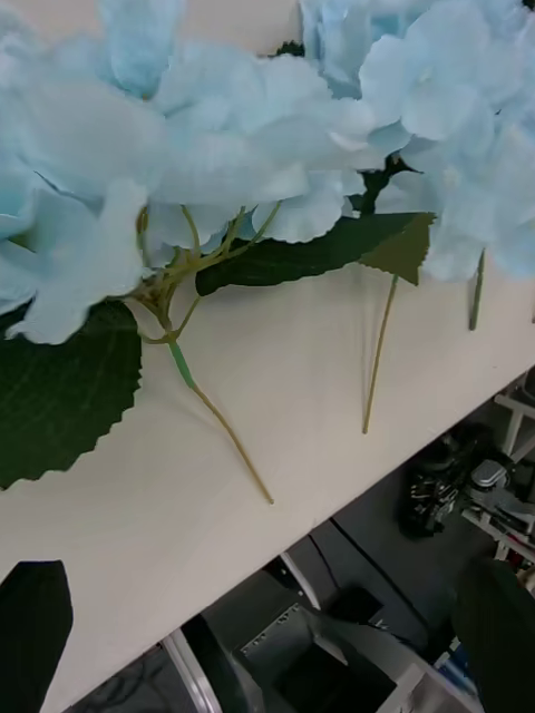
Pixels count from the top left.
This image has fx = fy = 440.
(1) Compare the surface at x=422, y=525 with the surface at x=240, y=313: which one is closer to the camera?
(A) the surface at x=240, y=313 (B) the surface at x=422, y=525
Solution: (A)
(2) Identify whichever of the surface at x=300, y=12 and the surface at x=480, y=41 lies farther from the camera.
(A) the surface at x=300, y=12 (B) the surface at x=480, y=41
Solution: (A)
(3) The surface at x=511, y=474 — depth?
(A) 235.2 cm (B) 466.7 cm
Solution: (A)
